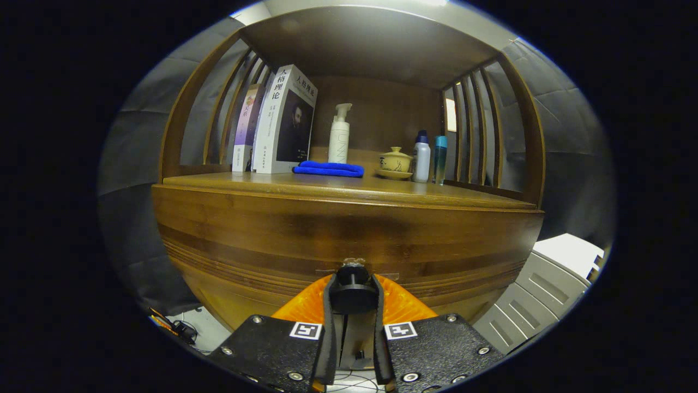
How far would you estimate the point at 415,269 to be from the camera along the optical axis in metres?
0.158

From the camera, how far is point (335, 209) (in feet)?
0.477

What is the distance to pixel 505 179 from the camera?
9.36 inches

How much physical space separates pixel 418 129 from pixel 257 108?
1.436ft

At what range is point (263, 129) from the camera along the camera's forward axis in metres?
0.265

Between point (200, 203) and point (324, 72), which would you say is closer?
point (200, 203)

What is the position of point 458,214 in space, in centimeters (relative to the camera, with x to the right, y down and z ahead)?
(10.0, 1.2, 15.1)

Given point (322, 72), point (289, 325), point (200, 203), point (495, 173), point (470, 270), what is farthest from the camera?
point (322, 72)

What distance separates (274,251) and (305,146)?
327mm

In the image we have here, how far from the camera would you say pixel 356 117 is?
1.478ft

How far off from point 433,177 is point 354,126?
10.45 inches

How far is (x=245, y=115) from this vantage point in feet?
0.910

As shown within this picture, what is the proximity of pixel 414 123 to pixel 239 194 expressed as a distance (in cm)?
50.3

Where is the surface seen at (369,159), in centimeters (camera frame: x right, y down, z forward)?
(4.3, -14.0, 48.0)

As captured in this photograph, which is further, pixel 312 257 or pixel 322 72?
pixel 322 72

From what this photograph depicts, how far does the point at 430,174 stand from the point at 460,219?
1.001 ft

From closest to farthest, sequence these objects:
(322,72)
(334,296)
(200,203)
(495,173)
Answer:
(334,296) < (200,203) < (495,173) < (322,72)

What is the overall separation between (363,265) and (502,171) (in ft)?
1.032

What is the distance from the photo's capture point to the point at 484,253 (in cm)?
15.9

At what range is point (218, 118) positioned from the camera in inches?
8.54

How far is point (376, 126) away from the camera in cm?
46.0

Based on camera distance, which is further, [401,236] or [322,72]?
[322,72]

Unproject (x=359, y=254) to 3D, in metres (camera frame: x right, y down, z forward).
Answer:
(0.005, 0.051, 0.153)
